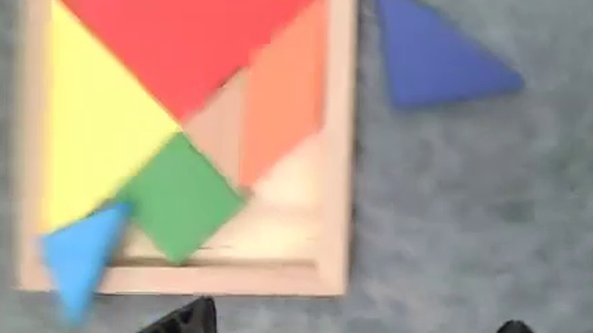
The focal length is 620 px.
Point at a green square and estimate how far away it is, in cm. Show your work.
Position in the image: (181, 200)
Edge pixels: (146, 164), (212, 234)
Size in pixels = sqrt((212 - 146)^2 + (234 - 164)^2) = 96 px
Physical size: about 3.8 cm
Depth = focal length * physical size / size in pixels = 620 * 3.8 / 96 = 24.5 cm
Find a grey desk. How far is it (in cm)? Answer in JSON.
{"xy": [524, 207], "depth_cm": 23.6}
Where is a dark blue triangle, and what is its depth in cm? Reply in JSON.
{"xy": [428, 55], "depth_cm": 23.0}
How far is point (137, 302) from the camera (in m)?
0.250
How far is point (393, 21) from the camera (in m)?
0.230
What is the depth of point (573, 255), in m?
0.236
